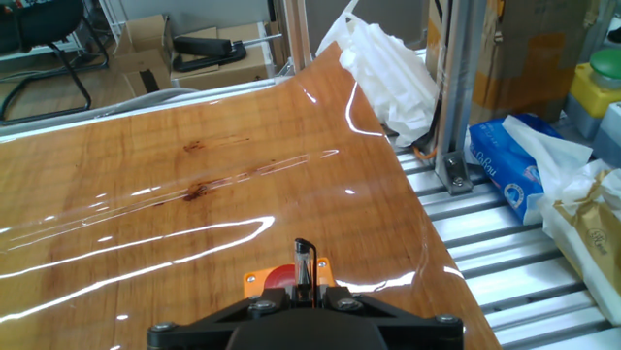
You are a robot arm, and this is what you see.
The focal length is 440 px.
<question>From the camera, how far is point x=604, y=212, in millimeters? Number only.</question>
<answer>404</answer>
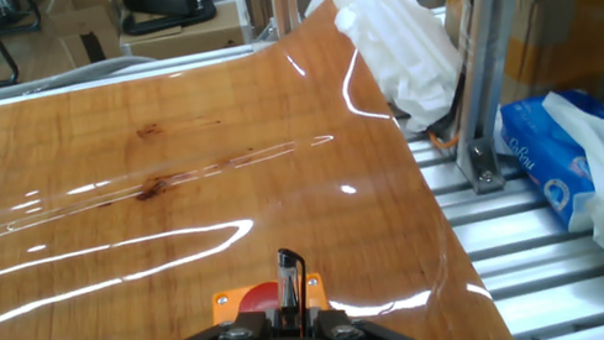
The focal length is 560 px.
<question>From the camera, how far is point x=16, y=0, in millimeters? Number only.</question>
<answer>2864</answer>
